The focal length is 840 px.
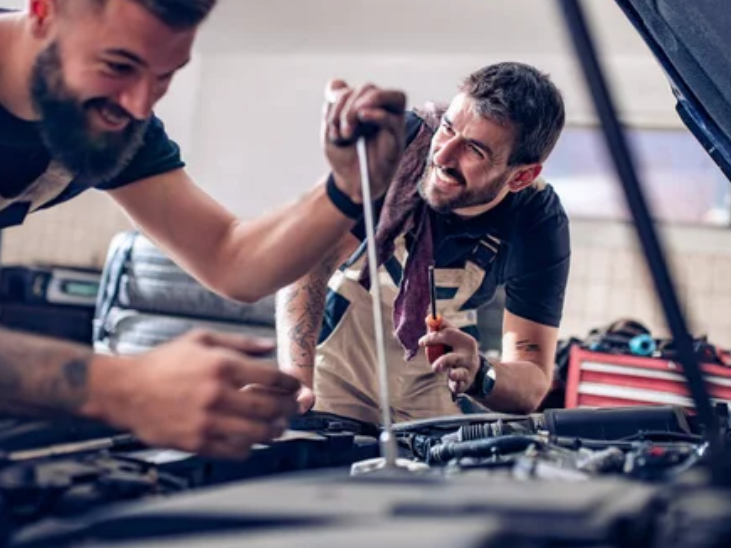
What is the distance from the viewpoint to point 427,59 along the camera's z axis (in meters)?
5.83

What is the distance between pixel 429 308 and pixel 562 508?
4.11 feet

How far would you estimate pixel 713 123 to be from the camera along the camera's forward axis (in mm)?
1373

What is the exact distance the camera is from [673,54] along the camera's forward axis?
1.29 m

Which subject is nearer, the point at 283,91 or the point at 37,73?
the point at 37,73

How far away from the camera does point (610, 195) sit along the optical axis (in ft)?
16.8

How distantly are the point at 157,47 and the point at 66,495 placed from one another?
1.84ft

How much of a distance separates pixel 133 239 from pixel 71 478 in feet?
8.64

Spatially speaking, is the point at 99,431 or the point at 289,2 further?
the point at 289,2

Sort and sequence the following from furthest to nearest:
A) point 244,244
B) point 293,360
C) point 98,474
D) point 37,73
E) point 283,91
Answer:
1. point 283,91
2. point 293,360
3. point 244,244
4. point 37,73
5. point 98,474

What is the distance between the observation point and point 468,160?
1.66 meters

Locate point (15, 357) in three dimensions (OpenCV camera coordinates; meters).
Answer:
(-0.34, 0.08, 0.82)

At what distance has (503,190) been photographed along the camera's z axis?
177 cm

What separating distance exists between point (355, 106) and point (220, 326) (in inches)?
87.3

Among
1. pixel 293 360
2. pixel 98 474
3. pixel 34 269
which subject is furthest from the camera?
pixel 34 269

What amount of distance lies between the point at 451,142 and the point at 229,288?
59 cm

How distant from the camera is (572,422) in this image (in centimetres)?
124

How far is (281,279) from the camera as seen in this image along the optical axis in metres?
1.25

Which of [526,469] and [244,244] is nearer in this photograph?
[526,469]

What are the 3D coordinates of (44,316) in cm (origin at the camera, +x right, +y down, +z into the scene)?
(-172, 23, 450)

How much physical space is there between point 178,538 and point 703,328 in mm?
4738

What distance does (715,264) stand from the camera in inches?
193

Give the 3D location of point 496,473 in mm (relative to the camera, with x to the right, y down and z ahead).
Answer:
(127, 193, 820)
